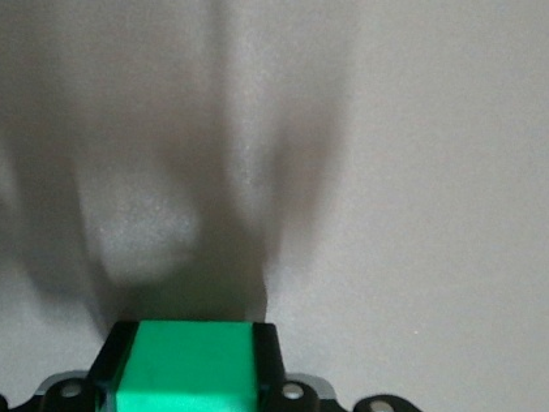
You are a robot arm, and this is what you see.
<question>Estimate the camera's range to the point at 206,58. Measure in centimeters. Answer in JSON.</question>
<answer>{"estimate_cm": 12.2}</answer>
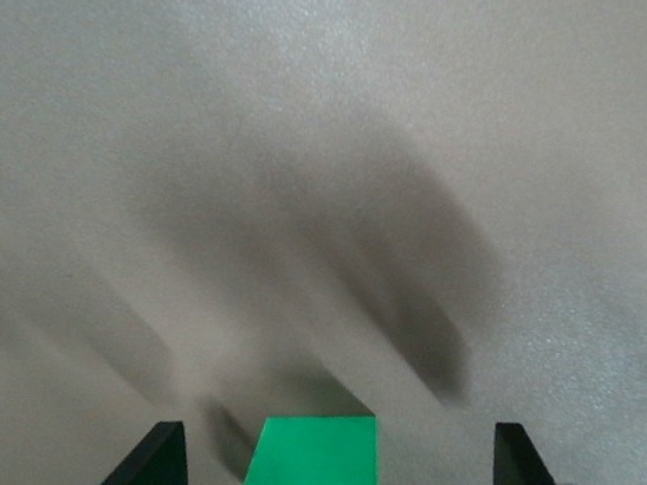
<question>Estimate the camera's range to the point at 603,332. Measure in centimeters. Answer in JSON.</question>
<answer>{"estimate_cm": 14.6}</answer>
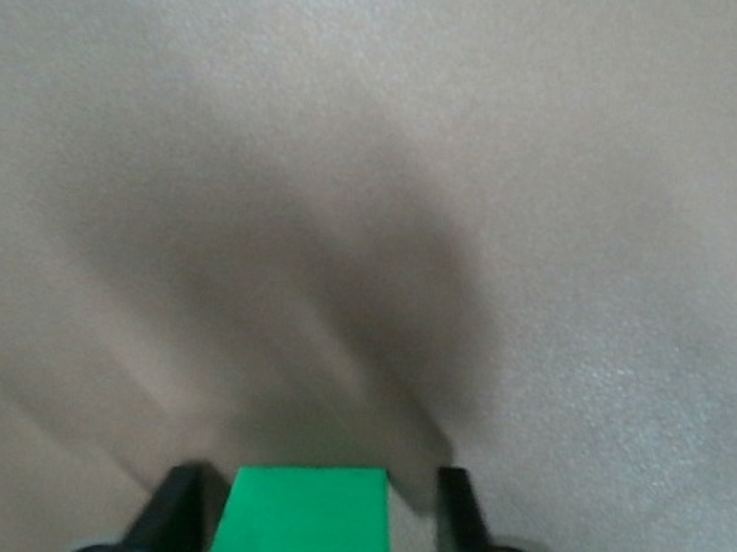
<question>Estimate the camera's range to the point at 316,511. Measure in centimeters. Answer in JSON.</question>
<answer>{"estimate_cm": 13.4}</answer>
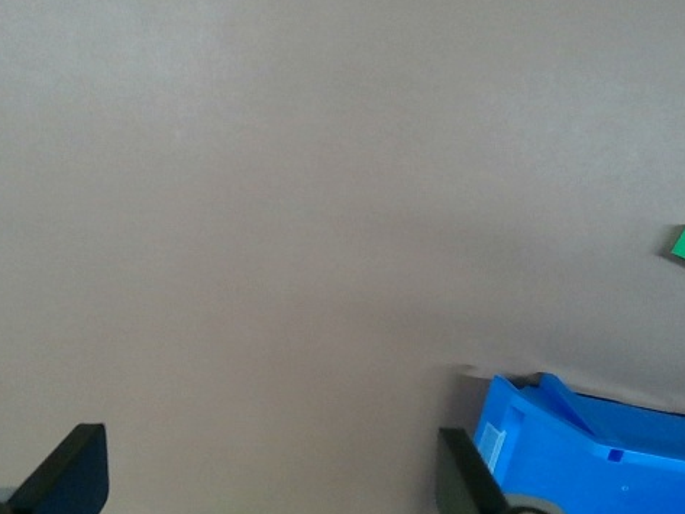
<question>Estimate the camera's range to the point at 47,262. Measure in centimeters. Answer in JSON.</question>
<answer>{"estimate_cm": 57.7}</answer>
